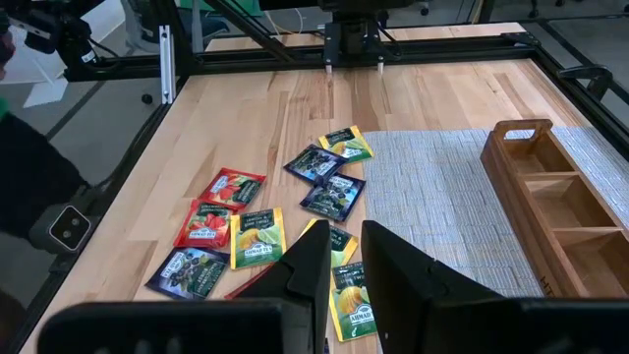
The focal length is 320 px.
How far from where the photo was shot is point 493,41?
68.1 cm

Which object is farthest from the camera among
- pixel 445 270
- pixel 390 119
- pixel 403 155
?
pixel 390 119

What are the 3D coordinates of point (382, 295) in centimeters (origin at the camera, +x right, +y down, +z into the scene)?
(1.7, 3.0, 8.3)

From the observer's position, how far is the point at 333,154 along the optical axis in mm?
484

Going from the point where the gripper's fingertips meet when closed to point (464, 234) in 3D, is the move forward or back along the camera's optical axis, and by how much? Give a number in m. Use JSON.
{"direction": "forward", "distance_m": 0.269}

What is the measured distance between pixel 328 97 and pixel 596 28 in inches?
134.21

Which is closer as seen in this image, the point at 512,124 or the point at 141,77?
the point at 512,124

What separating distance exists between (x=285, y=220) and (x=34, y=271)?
30.5 cm

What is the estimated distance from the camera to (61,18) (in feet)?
2.103

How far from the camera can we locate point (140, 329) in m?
0.035

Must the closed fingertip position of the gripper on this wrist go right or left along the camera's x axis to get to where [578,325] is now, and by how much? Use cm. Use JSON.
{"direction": "right", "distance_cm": 1.9}

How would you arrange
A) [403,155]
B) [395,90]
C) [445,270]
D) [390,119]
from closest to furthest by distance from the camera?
[445,270]
[403,155]
[390,119]
[395,90]

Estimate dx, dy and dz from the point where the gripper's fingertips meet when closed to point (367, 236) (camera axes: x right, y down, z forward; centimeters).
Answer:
(0.4, -0.1, -1.4)

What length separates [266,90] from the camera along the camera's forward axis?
633 millimetres

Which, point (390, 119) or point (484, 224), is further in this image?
point (390, 119)

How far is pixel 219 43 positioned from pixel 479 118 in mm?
615

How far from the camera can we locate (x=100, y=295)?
0.356m

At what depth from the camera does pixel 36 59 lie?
96.65 inches

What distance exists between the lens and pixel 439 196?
0.421 m

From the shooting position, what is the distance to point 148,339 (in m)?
0.036

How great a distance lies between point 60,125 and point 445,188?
252.5cm

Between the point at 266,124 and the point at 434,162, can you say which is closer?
the point at 434,162

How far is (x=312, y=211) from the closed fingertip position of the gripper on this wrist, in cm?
31.0

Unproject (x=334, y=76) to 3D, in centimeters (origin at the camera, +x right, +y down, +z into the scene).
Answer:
(3.2, -20.9, 65.6)

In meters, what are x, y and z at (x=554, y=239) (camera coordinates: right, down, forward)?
(0.232, 0.060, 0.312)

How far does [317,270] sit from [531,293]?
0.349m

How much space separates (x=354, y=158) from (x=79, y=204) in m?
0.374
